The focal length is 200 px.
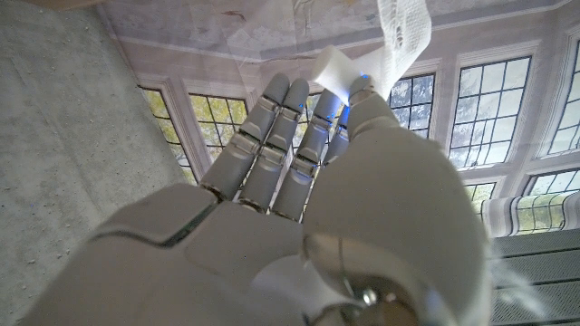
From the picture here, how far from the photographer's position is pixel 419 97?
0.539 m

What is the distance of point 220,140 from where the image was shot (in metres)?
0.627

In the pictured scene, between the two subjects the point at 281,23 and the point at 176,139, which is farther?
the point at 176,139

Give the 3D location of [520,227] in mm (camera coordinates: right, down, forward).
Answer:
(793, 186, 703)

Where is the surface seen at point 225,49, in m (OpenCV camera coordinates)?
(-0.178, -0.291, 0.524)

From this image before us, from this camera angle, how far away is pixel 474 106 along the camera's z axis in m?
0.542

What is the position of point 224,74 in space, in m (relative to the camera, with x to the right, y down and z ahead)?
(-0.188, -0.240, 0.547)

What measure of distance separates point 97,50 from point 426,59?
2.986ft

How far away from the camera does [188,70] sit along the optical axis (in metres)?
0.550

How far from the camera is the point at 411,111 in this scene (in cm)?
55.3

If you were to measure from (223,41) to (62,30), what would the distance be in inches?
15.74

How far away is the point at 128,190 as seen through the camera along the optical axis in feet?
2.035

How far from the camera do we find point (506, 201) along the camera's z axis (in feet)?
2.217

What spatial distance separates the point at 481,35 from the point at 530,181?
461 millimetres

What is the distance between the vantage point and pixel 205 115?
23.47 inches

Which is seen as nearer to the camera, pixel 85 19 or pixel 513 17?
pixel 513 17

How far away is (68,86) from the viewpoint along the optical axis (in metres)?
0.503

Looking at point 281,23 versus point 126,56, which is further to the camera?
point 126,56

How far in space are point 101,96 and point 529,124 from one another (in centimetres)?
120.4

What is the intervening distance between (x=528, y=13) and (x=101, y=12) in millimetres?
1042

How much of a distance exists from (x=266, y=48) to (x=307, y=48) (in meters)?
0.105
